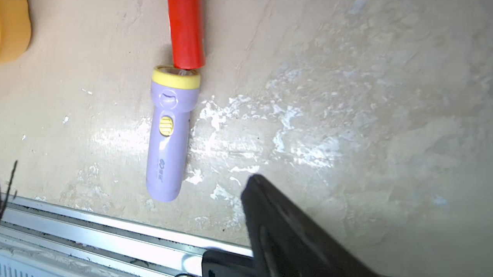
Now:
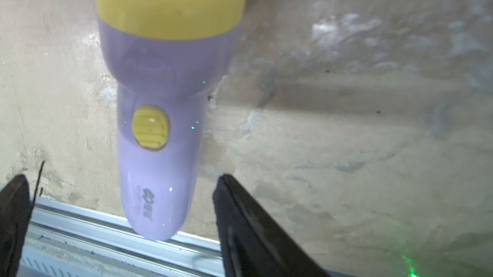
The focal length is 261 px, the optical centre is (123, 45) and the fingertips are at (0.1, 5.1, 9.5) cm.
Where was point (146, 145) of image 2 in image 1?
[163, 134]
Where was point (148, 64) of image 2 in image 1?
[167, 97]
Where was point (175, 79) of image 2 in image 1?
[177, 103]
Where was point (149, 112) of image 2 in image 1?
[166, 117]
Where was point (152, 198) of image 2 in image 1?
[163, 165]
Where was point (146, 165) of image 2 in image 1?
[163, 145]
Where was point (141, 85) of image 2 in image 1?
[164, 106]
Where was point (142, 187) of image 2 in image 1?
[159, 158]
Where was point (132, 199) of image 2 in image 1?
[153, 170]
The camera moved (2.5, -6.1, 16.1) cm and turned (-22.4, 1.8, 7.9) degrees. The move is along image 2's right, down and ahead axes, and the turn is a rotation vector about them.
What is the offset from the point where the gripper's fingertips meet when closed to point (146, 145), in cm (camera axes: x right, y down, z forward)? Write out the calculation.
Match in image 1: (163, 134)
Lens distortion: small
Corrected for the turn = (163, 134) rotated by (22.4, -1.8, -7.9) degrees = (157, 23)
Disparity in y = 23 - 145 = -122 px
Pixels from centre = 23 - 45 = -22 px
Depth = (focal length · move down - pixels from centre · move ahead) / disparity = (261 · (-6.1) - (-22) · 16.1) / (-122) = (-1592.1 - (-354.2)) / (-122) = -1237.9 / (-122) = 10.1 cm
Right of the camera ≈ 0.9 cm
Down from the camera ≈ 3.7 cm
Offset = (right, down, depth) - fingertips = (0.9, 3.7, 10.1) - (0.1, 5.1, 9.5) = (0.8, -1.4, 0.6) cm
Between the fingers? maybe
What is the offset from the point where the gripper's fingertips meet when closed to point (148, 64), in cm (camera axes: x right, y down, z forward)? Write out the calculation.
Match in image 1: (167, 97)
Lens distortion: small, but non-square pixels can throw off triangulation
Estimated depth ≈ 7.6 cm
Right of the camera = (x - centre x) · depth / focal length = (148 - 123) · 7.6 / 261 = 0.7 cm
Down from the camera = (y - centre y) · depth / focal length = (64 - 45) · 7.6 / 261 = 0.6 cm
Offset = (right, down, depth) - fingertips = (0.7, 0.6, 7.6) - (0.1, 5.1, 9.5) = (0.6, -4.5, -1.9) cm
Between the fingers? no
